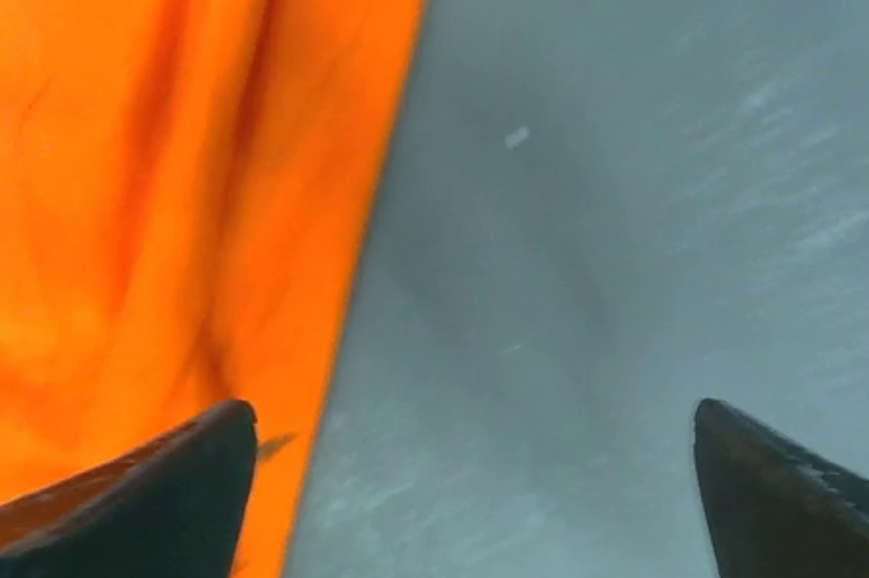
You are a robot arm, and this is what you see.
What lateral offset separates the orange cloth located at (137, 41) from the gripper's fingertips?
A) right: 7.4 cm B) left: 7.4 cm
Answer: B) left: 7.4 cm
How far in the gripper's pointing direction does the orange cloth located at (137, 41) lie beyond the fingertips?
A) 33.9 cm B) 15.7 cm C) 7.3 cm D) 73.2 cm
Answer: C) 7.3 cm
